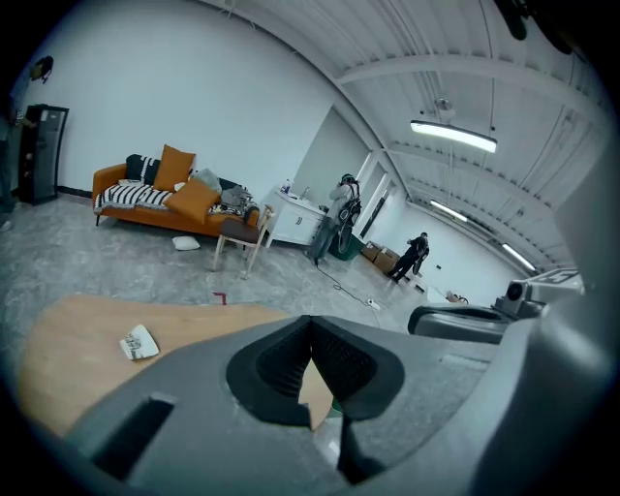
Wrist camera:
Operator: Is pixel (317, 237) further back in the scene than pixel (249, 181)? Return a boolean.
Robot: true
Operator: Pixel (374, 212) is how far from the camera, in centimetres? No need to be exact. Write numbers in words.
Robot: four hundred sixty-two centimetres
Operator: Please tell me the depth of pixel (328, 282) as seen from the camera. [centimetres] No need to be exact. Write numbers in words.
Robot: two hundred four centimetres
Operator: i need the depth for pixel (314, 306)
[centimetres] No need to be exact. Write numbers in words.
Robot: one hundred forty-three centimetres
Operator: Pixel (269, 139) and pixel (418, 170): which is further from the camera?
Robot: pixel (418, 170)
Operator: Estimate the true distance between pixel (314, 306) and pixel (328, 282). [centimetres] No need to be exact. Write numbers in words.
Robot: sixty-six centimetres
